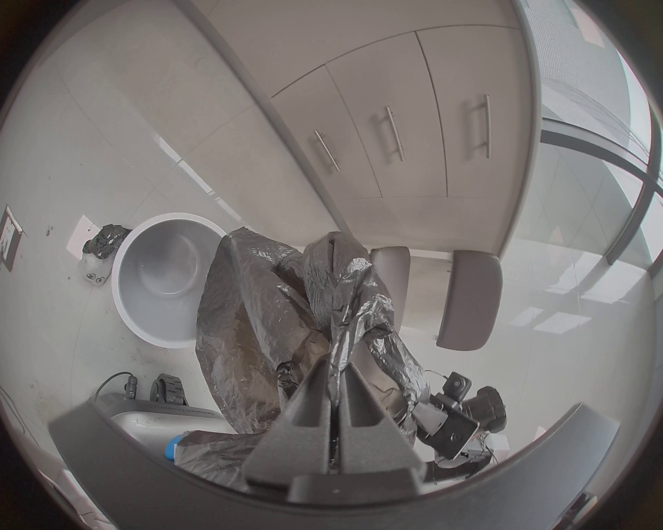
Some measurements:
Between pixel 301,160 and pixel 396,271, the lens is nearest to pixel 396,271.
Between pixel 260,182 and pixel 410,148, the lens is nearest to pixel 410,148.
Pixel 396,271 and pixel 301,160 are 58.5 cm apart.
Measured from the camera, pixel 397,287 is 51.3 cm away.
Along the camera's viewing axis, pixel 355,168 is 54.9 cm out.
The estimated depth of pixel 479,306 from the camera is 52.0 cm.
